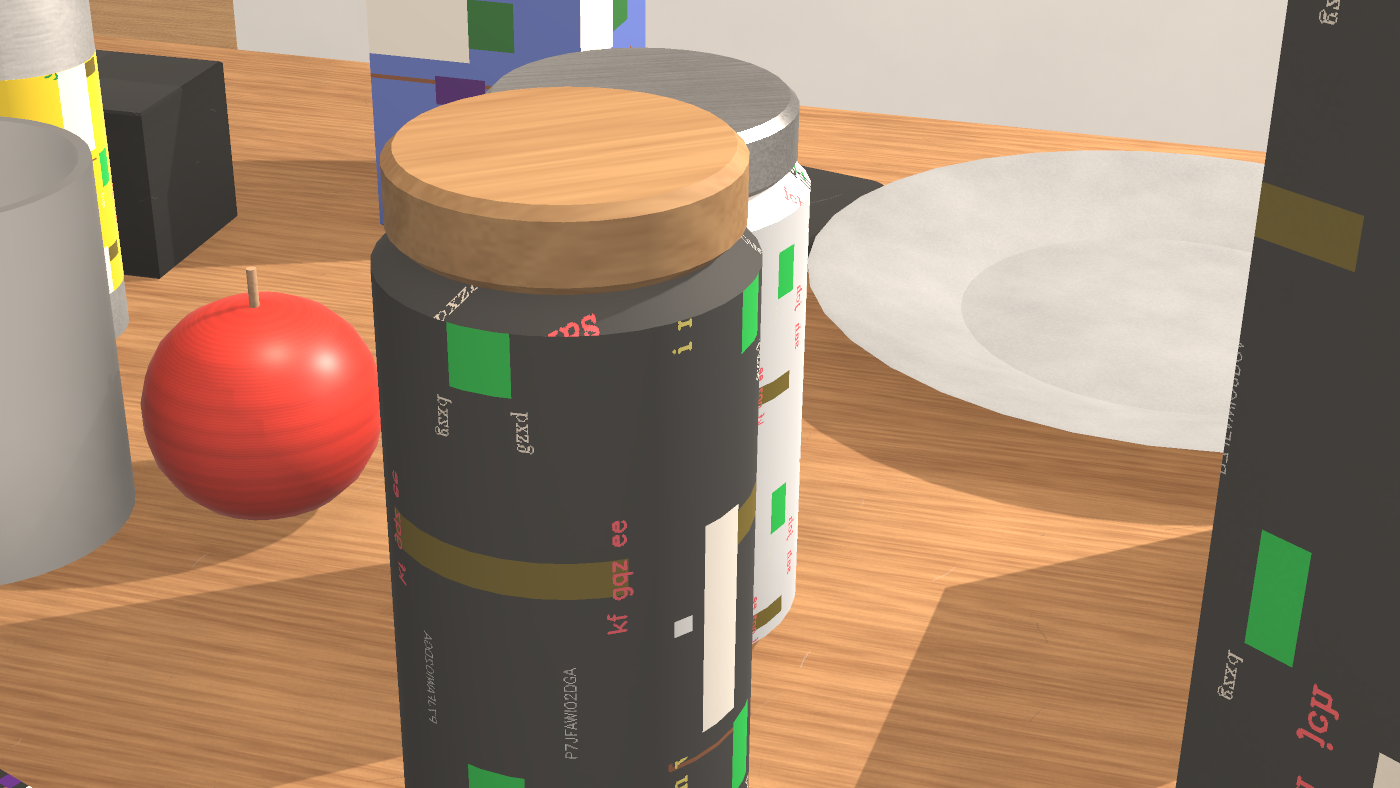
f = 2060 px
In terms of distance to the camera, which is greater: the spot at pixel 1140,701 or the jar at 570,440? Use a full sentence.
From the camera's viewpoint, the farther of the spot at pixel 1140,701 and the jar at 570,440 is the spot at pixel 1140,701.
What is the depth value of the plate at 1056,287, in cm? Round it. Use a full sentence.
By my estimate, the plate at 1056,287 is 66 cm from the camera.
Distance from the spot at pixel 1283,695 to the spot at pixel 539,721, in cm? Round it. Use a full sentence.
The real-world distance between the spot at pixel 539,721 and the spot at pixel 1283,695 is approximately 13 cm.
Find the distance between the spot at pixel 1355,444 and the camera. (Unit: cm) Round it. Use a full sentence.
Relative to the camera, the spot at pixel 1355,444 sits at a depth of 26 cm.
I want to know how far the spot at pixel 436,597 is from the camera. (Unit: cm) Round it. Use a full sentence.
The estimated depth of the spot at pixel 436,597 from the camera is 35 cm.
